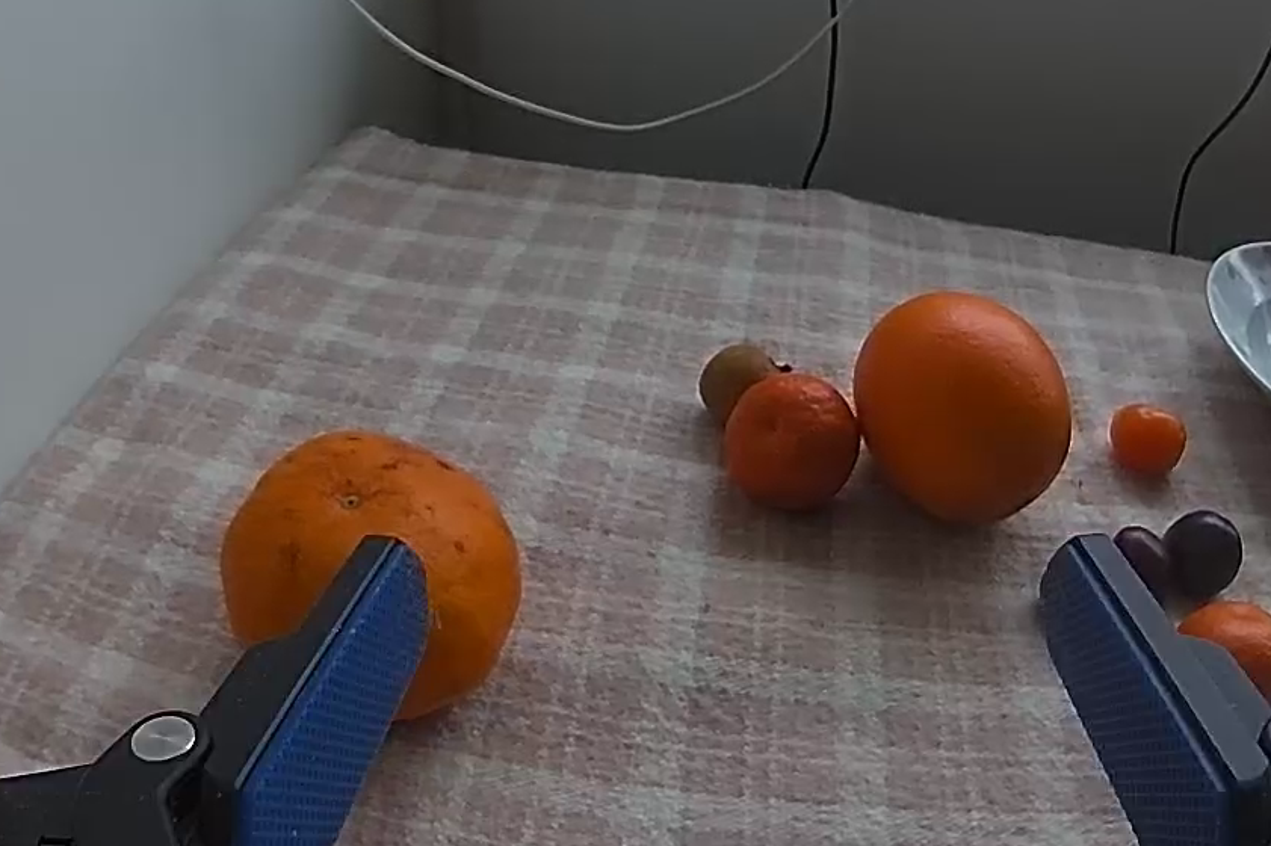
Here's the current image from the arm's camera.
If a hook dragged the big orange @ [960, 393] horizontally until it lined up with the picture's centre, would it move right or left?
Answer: Left
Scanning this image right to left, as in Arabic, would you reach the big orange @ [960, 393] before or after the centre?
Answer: Before
